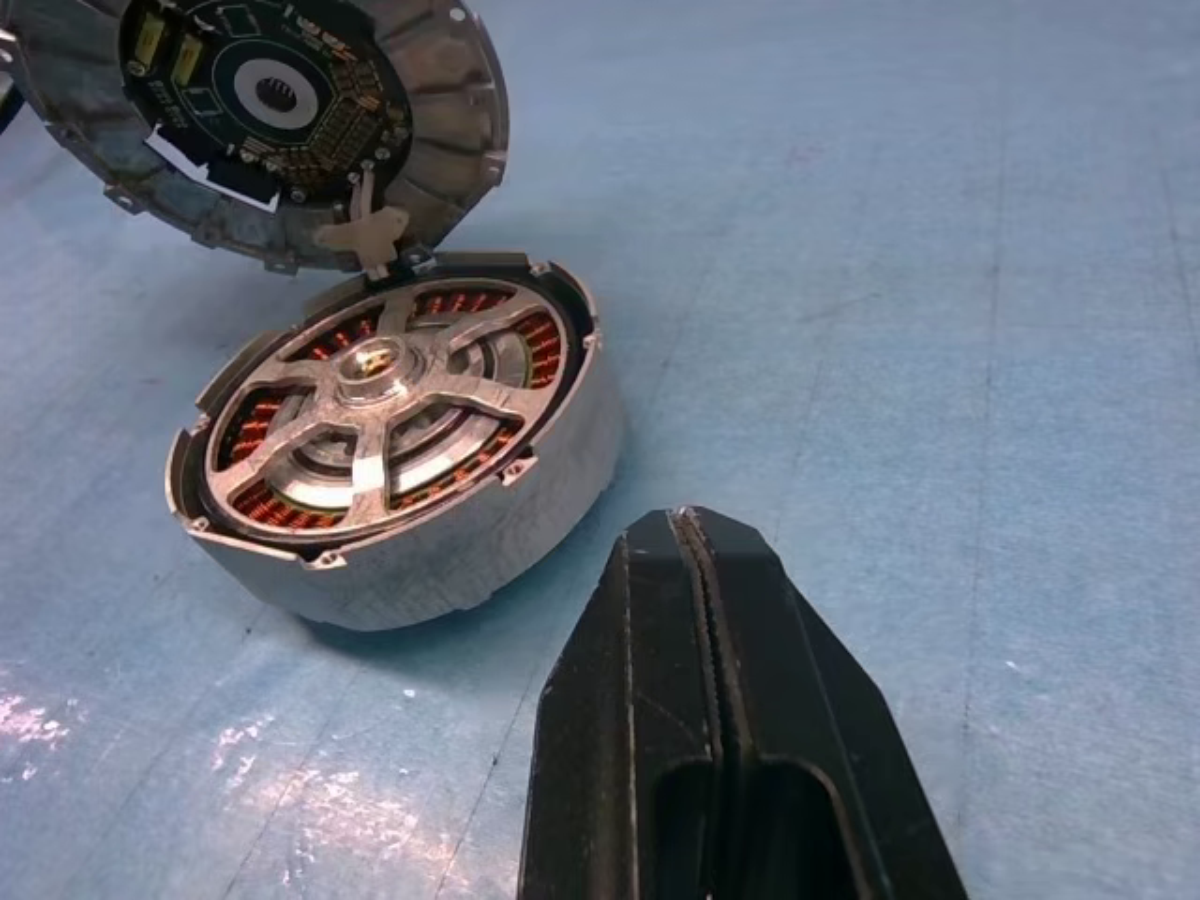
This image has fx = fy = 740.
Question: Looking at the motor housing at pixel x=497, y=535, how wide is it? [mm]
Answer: 88

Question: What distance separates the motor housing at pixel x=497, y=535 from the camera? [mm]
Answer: 135

